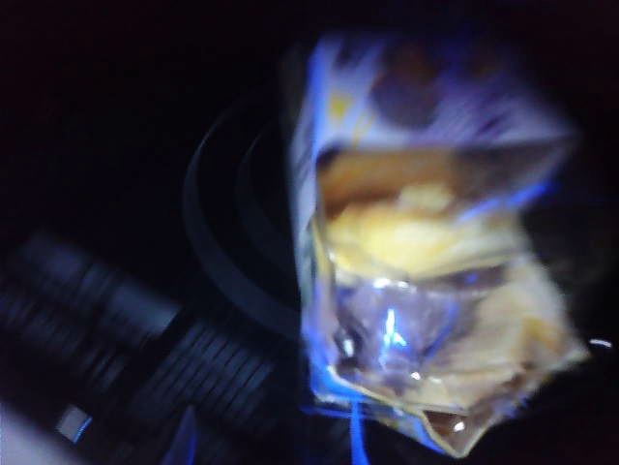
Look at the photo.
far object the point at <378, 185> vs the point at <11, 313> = the point at <11, 313>
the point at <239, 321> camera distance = 14.4 cm
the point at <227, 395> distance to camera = 13.0 cm
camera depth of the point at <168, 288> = 14.7 cm
